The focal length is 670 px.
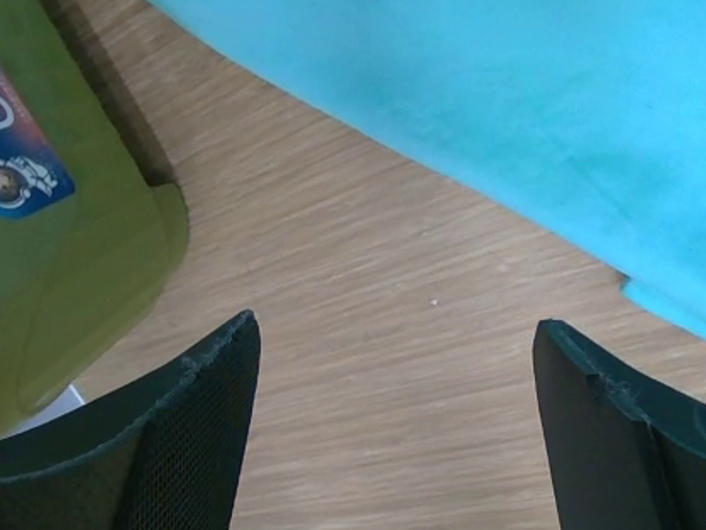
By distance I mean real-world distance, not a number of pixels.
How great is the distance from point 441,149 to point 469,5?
62mm

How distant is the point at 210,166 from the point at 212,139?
15mm

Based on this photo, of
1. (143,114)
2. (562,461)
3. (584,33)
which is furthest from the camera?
(143,114)

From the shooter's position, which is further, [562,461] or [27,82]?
[27,82]

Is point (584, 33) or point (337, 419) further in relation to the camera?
point (337, 419)

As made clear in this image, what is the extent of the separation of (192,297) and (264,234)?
2.82 inches

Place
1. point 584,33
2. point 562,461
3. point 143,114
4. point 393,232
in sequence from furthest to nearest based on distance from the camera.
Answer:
1. point 143,114
2. point 393,232
3. point 584,33
4. point 562,461

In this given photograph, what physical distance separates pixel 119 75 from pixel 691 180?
0.912 ft

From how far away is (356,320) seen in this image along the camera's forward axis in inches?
14.15

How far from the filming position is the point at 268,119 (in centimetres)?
32.5

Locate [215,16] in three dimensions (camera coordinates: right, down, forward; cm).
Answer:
(-6.1, -11.2, 30.1)

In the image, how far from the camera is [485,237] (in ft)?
1.010

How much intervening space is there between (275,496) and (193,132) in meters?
0.248

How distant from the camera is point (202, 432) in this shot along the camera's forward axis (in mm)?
110

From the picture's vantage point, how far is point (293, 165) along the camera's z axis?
0.331 m

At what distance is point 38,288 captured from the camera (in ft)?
0.893

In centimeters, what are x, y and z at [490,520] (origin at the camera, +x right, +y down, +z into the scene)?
(8.1, 15.0, 38.7)

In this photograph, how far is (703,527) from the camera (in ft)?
0.213

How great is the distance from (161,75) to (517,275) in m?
0.201

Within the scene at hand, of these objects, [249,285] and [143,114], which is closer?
[143,114]

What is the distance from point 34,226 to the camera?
277 millimetres

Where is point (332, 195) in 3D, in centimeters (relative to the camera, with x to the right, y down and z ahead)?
(-1.0, -3.4, 33.0)

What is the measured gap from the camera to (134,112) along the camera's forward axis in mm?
354
